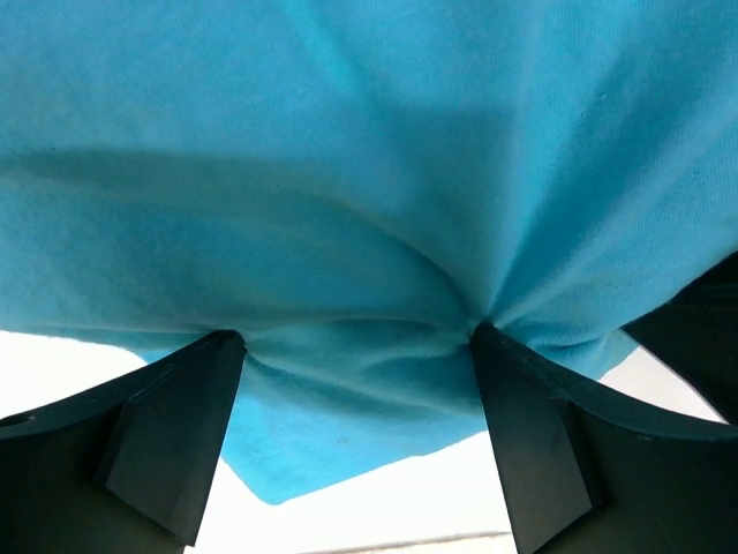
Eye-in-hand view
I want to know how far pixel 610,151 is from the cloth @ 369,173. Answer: About 5.7 cm.
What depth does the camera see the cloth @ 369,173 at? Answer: About 10.4 cm.
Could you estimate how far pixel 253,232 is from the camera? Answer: About 11.2 cm.
